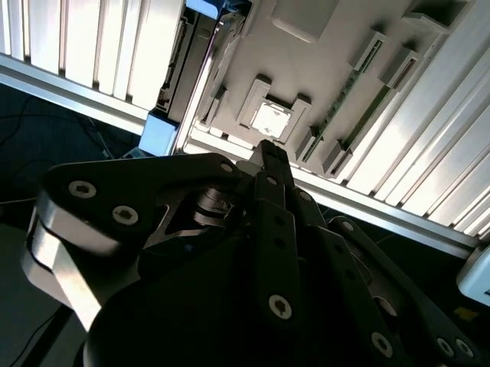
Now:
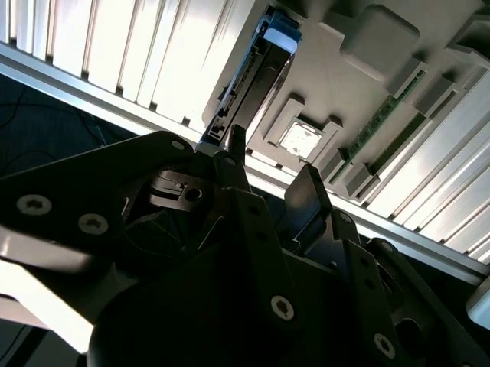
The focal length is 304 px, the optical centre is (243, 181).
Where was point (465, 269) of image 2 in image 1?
[452, 242]
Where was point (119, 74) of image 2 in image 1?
[94, 69]
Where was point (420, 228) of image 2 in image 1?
[402, 203]
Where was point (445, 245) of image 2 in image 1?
[430, 218]
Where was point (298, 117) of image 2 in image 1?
[266, 97]
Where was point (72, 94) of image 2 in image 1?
[52, 91]
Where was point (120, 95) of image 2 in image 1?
[97, 90]
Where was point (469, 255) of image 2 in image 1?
[455, 228]
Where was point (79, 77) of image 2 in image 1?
[57, 75]
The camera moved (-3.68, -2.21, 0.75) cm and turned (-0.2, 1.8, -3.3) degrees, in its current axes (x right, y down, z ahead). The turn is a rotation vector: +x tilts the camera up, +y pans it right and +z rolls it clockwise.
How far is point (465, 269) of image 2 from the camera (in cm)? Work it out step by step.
Same point in image 1: (452, 242)
Lens distortion: small
With the camera's turn undone = (452, 242) rotated by (0.2, -1.8, 3.3) degrees = (434, 251)
Shift in x = 434 - 465 = -31 px
Pixels from centre = 434 - 243 = 191 px
Depth = (focal length · move right - pixels from centre · move ahead) / shift = (304 · (-3.68) - 191 · 0.75) / (-31) = (-1118.72 - 143.25) / (-31) = -1261.97 / (-31) = 40.7 cm
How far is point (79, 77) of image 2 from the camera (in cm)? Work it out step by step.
Same point in image 1: (57, 75)
Lens distortion: small
With the camera's turn undone = (57, 75) rotated by (0.2, -1.8, 3.3) degrees = (50, 61)
Shift in x = 50 - 79 = -29 px
Pixels from centre = 50 - 243 = -193 px
Depth = (focal length · move right - pixels from centre · move ahead) / shift = (304 · (-3.68) - (-193) · 0.75) / (-29) = (-1118.72 - (-144.75)) / (-29) = -973.97 / (-29) = 33.6 cm
